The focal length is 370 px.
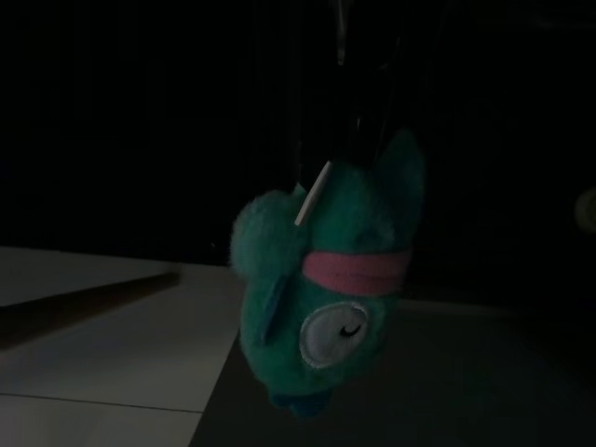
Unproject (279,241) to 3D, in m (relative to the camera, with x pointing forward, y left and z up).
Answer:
(0.091, 0.005, -0.003)

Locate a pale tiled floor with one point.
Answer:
[103,364]

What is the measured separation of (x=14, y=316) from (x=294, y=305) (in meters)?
0.46

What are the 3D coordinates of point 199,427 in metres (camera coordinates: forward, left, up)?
(0.281, 0.076, -0.152)

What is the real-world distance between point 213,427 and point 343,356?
22.1 cm

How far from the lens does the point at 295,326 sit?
0.338 ft

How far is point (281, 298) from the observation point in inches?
3.87

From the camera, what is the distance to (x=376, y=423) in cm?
30.8

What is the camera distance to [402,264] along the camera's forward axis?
99 mm

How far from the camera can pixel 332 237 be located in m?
0.09

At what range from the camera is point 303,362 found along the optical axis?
109mm

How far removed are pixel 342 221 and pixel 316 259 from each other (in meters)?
0.01

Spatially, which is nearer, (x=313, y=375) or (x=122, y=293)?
(x=313, y=375)

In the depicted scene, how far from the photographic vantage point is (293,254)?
0.09 meters

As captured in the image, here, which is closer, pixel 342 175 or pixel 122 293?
pixel 342 175

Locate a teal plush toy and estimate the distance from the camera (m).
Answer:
(327, 302), 0.099 m

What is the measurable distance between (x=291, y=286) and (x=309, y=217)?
0.066ft

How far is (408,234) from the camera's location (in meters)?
0.10
